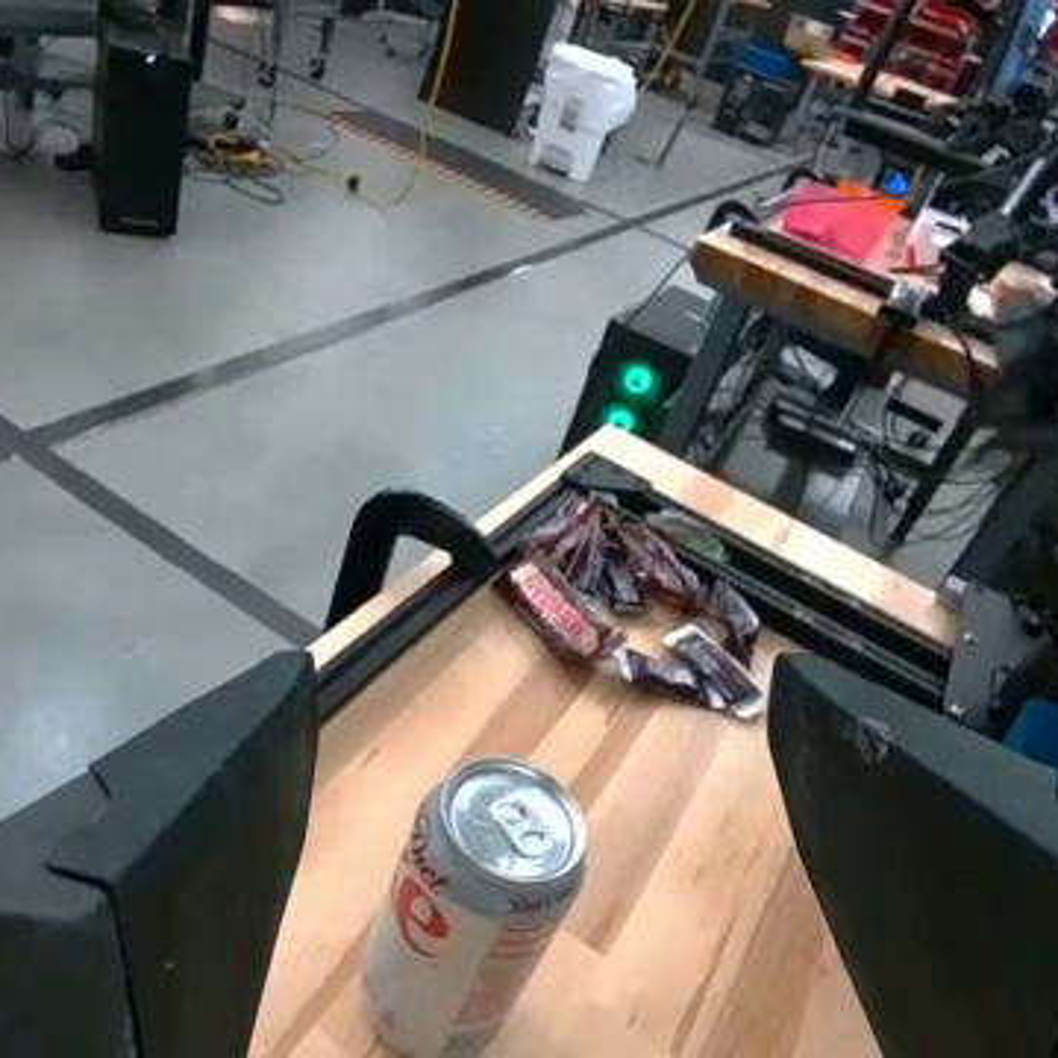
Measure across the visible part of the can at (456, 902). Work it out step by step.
Real size ≈ 6.0 cm
Edges: (398, 870), (544, 951)
Size in pixels = sqrt((544 - 398)^2 + (951 - 870)^2) = 167 px
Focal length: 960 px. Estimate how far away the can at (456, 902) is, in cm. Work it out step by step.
Distance from the camera = focal length * real size / size in pixels = 960 * 6.0 / 167 = 34.5 cm
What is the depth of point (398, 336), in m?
3.115
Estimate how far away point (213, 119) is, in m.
4.265
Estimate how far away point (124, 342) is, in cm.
261.6
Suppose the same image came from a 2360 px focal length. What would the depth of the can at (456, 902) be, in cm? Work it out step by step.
Distance from the camera = focal length * real size / size in pixels = 2360 * 6.0 / 167 = 84.8 cm
